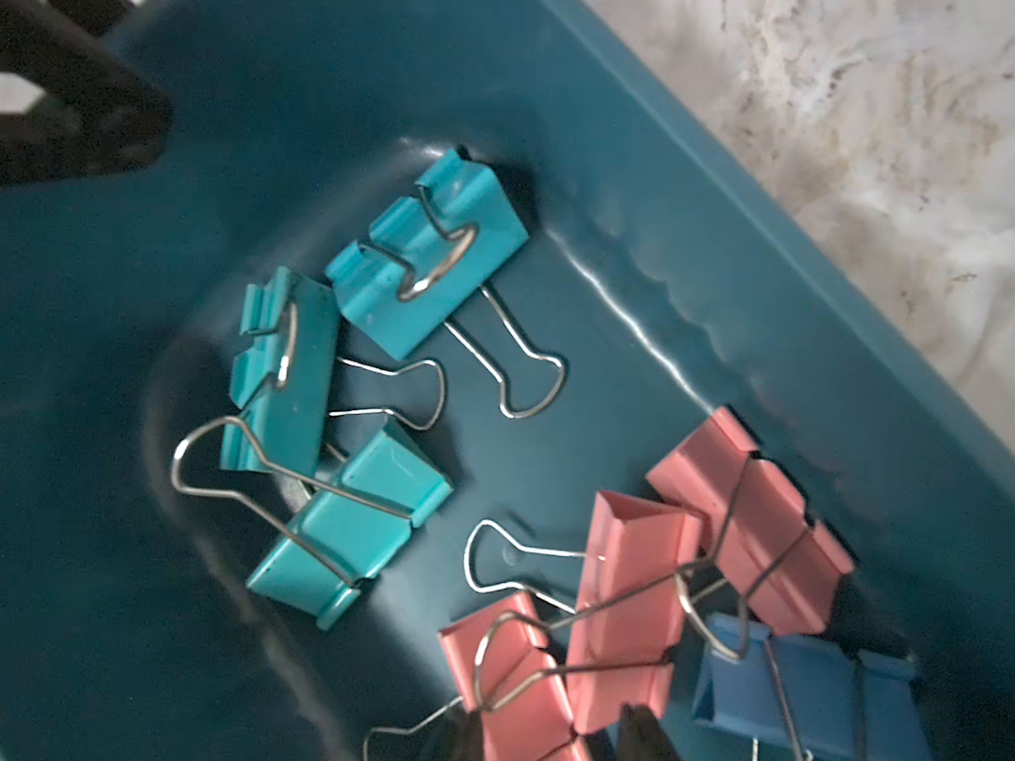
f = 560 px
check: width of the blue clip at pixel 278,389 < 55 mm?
yes
